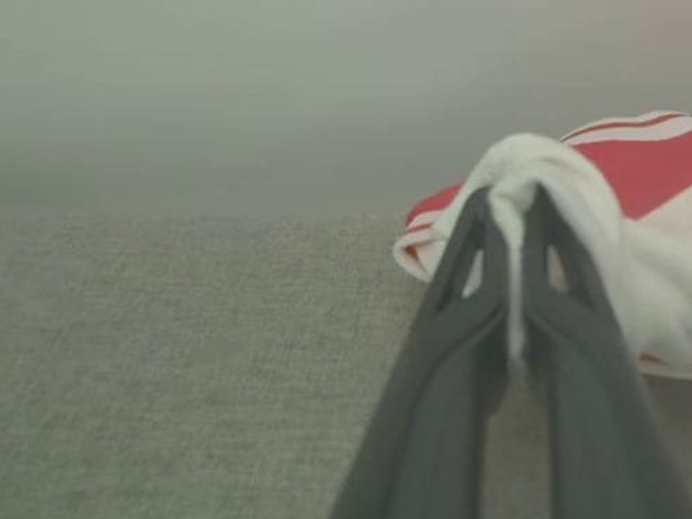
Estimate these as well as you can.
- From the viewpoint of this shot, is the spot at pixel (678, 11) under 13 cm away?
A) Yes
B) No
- B
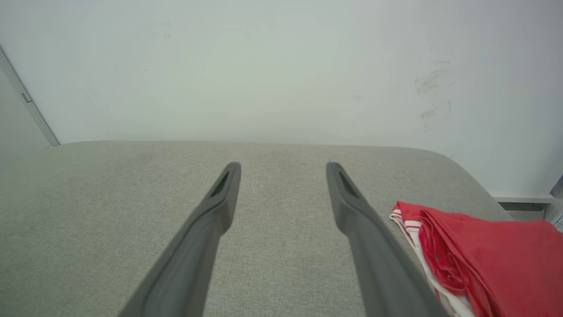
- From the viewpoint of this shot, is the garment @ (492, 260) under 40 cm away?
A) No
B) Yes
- B
